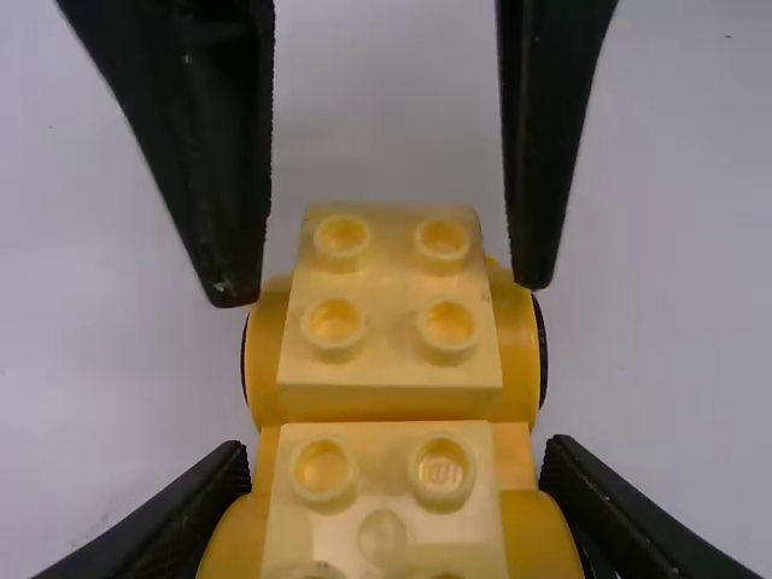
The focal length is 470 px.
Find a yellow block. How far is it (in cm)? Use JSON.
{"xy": [390, 338], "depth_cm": 7.0}
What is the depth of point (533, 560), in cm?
6.4
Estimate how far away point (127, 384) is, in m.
0.120
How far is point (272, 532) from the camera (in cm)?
6.0
